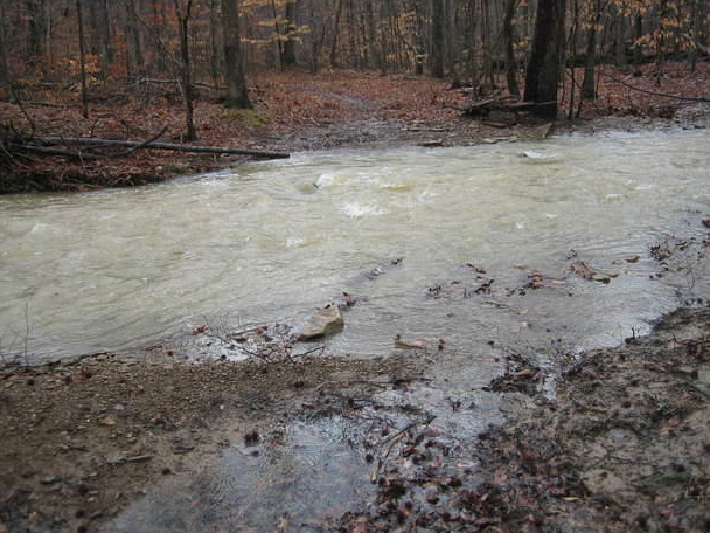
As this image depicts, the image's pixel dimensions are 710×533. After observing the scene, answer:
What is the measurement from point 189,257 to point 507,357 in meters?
4.25

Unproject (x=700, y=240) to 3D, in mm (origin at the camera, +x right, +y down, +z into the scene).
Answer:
(4104, -313, 6549)

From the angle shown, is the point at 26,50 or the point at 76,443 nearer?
the point at 76,443

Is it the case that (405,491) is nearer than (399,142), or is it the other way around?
(405,491)

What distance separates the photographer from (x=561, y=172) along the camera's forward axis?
10.1 metres

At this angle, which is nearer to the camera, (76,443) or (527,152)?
(76,443)

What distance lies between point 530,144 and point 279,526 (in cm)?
1185

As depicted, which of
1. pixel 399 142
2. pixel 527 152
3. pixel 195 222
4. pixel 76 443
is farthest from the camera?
pixel 399 142

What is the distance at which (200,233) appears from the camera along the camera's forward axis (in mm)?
7763

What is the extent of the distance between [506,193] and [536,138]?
17.1 ft

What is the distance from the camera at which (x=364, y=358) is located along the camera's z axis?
438cm

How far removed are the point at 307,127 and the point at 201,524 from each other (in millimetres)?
14152

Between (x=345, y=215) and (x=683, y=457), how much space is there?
6.14 meters

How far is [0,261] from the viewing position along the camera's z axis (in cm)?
678

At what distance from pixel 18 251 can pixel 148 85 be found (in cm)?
1273

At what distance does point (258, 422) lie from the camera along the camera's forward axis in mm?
3570

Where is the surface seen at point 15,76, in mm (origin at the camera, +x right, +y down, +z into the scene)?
(-11348, -6349, 18639)

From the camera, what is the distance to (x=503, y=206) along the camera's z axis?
8.39 metres

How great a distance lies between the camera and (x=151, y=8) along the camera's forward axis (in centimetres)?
2920

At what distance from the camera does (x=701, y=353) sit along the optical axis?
3.75 metres

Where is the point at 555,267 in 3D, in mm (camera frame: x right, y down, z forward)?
(2201, 6, 6064)

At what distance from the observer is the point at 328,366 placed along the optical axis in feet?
14.0

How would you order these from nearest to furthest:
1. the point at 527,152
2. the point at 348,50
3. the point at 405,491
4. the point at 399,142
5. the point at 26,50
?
the point at 405,491 → the point at 527,152 → the point at 399,142 → the point at 26,50 → the point at 348,50
